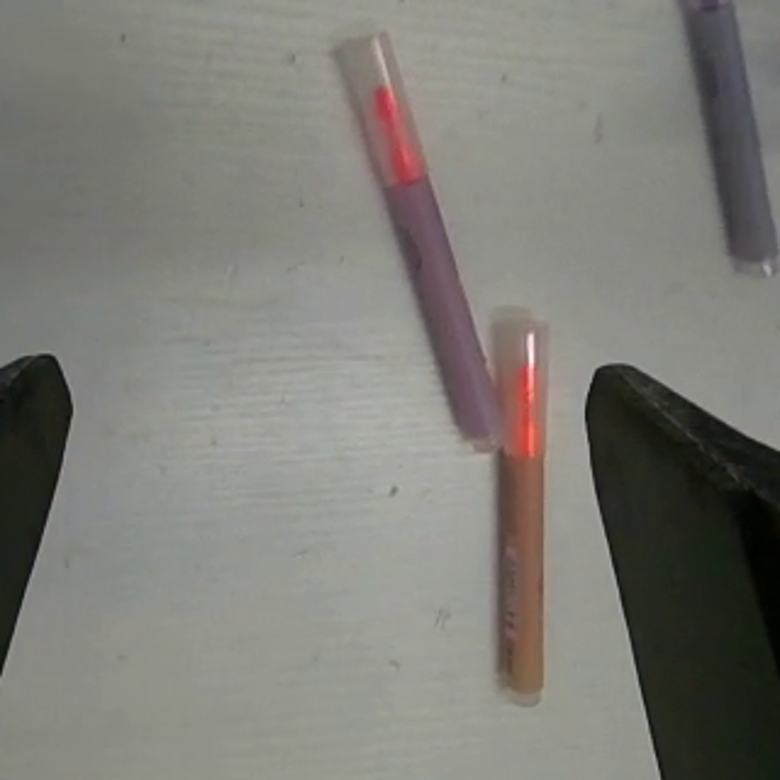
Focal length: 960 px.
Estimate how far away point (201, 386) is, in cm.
25.7
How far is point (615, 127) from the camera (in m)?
0.28
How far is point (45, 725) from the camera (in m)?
0.26
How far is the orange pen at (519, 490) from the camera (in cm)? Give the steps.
Physical size: about 12.0 cm
Opposite edges: (519, 310), (519, 695)
Apparent size = 695 - 310 = 385 px
Distance from the camera = focal length * physical size / apparent size = 960 * 12.0 / 385 = 29.9 cm
